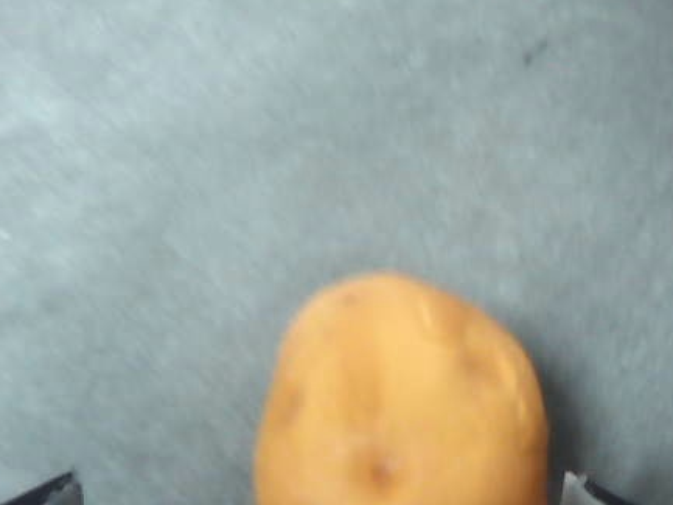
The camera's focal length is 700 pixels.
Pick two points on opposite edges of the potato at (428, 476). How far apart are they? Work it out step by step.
True size ≈ 5.7 cm
Opposite edges: (255, 476), (544, 476)
Size in the image = 544 - 255 = 289 px
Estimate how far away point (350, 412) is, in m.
0.132
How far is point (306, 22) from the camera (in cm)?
26.8
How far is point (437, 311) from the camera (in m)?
0.141
